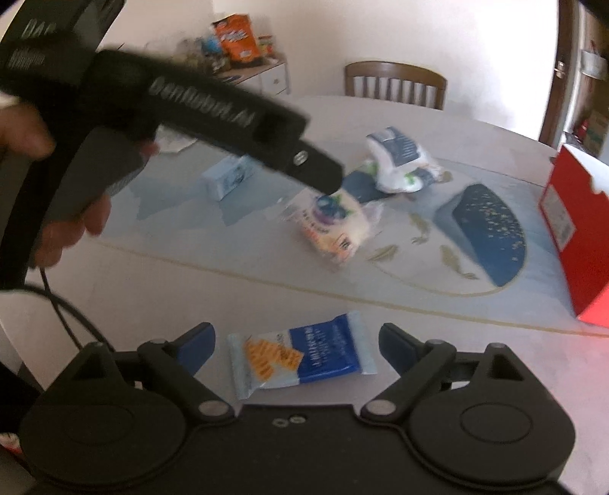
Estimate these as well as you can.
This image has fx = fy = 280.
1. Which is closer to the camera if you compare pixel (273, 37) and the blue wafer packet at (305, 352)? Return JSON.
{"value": "blue wafer packet at (305, 352)"}
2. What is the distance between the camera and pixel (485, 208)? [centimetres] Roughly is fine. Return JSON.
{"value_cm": 30}
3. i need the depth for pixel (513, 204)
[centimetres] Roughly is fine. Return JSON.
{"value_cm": 31}
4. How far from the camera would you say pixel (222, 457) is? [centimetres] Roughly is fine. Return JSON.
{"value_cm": 4}
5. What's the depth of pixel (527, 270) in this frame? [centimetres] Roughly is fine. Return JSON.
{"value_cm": 23}
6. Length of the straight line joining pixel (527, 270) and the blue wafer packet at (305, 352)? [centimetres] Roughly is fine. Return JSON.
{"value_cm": 25}
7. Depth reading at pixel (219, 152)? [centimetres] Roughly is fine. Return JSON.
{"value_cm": 44}
